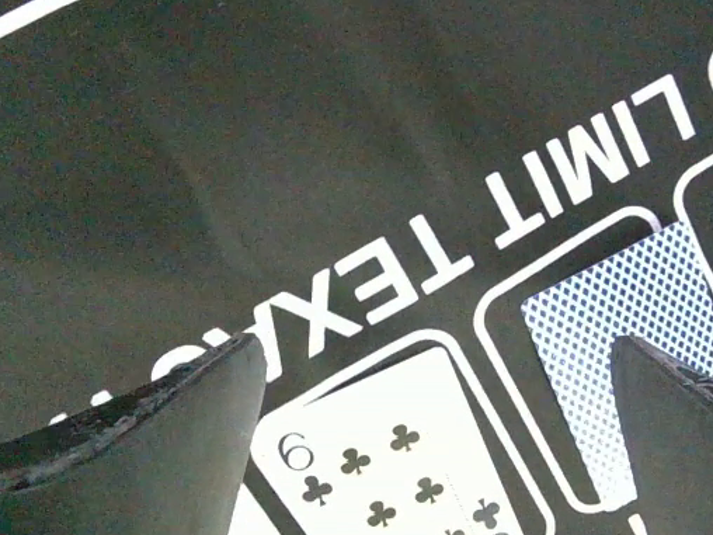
i need the depth for pixel (x=494, y=455)
No need to be exact.
196mm
How far does pixel (x=432, y=84) lie from the point of view of this shot? No need to be exact.
175mm
Does pixel (x=75, y=440) appear closer to the camera than pixel (x=194, y=378) in this picture?
Yes
